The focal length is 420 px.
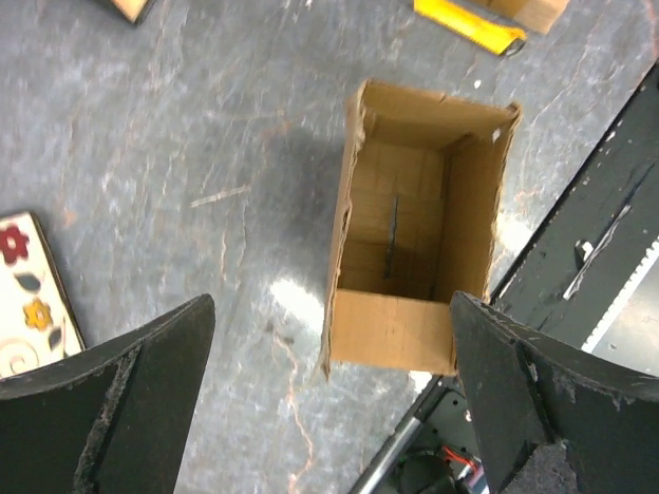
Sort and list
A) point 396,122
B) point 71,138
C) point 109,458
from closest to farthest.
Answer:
point 109,458, point 396,122, point 71,138

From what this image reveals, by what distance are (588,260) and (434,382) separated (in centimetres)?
22.4

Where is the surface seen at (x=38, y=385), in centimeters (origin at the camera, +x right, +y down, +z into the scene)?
(-4.9, 2.4, 7.0)

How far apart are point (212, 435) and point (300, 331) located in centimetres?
15.7

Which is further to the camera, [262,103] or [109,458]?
[262,103]

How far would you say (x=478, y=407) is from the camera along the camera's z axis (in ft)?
0.390

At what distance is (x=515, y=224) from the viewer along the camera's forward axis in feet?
1.521

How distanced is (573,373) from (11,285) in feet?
1.768

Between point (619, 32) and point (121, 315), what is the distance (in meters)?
0.638

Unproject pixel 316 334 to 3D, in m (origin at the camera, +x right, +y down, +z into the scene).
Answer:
(-0.015, 0.098, 0.467)

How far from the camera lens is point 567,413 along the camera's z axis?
73mm

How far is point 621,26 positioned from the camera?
1.487 ft

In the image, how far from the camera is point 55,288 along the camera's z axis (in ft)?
1.451

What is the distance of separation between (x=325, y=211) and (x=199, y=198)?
14.0 centimetres

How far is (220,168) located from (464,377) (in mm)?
383

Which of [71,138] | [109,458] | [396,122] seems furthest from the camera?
[71,138]

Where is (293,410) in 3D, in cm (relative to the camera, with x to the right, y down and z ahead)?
(-4.2, 18.6, 47.1)

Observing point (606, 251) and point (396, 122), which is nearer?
point (396, 122)

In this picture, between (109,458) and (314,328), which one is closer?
(109,458)

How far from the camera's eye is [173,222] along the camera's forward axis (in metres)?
0.457

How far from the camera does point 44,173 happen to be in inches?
17.81

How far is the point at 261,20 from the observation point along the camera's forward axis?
0.447 metres

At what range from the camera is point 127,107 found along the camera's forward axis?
0.450m
